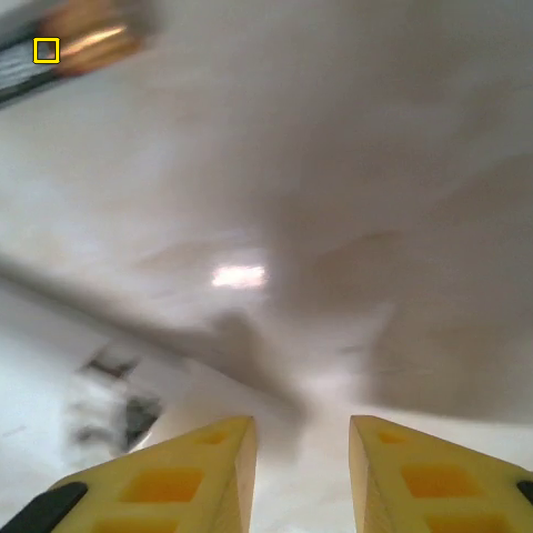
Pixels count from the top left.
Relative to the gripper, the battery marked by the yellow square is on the left.
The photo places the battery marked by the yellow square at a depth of 7 cm.
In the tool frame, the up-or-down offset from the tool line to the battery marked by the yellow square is 7 cm up.
